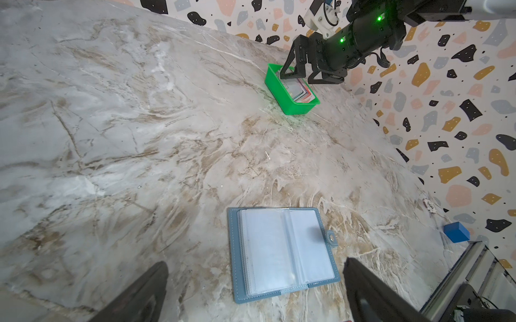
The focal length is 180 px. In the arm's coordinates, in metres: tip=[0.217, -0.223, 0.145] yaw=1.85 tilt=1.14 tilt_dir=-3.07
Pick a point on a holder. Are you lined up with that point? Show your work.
Holder: pixel (281, 253)
Going straight down, the gripper lands at: (204, 289)
Offset right in the picture ≈ 0.092 m
Offset up in the picture ≈ 0.038 m
Picture right, in the arm's axes = (cos(yaw), sin(yaw)) = (cos(1.85), sin(1.85)) = (-0.276, 0.961)
Picture up, in the arm's axes = (-sin(yaw), cos(yaw)) = (-0.961, -0.276)
Move = offset right × picture right + offset up × picture up = 0.092 × (-0.276, 0.961) + 0.038 × (-0.961, -0.276) = (-0.062, 0.078) m
New position = tip + move = (0.217, -0.223) + (-0.062, 0.078) = (0.155, -0.145) m
Distance to move = √((-0.062)² + 0.078²) = 0.100 m
Lined up (within 0.02 m)? 0.100 ≥ 0.02, so no
